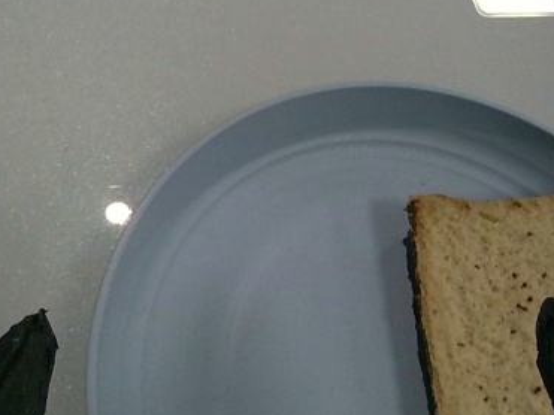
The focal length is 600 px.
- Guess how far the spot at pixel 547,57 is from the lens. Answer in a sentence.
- The spot at pixel 547,57 appears at a camera distance of 28.3 cm.
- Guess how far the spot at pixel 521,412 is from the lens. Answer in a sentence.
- The spot at pixel 521,412 appears at a camera distance of 17.6 cm.
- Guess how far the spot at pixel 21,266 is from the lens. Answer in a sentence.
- The spot at pixel 21,266 appears at a camera distance of 20.1 cm.
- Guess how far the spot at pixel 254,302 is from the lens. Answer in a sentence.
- The spot at pixel 254,302 appears at a camera distance of 20.6 cm.
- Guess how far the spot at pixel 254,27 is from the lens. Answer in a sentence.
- The spot at pixel 254,27 appears at a camera distance of 26.7 cm.
